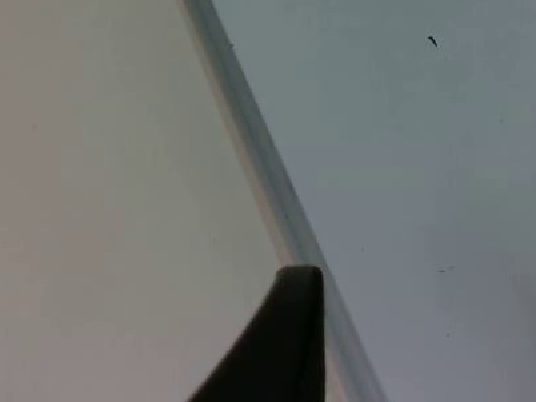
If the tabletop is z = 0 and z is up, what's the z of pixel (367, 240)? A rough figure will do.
0 centimeters.

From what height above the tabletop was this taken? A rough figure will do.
37 centimeters.

